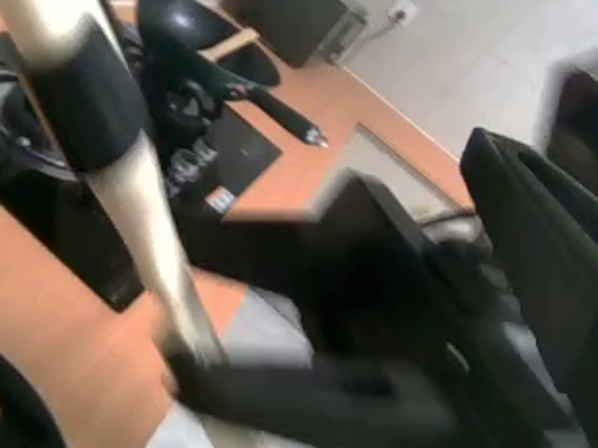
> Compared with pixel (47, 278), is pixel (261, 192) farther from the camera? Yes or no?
yes
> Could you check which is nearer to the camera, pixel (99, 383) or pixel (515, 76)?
pixel (99, 383)
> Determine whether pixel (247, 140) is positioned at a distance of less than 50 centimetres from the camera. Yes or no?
no
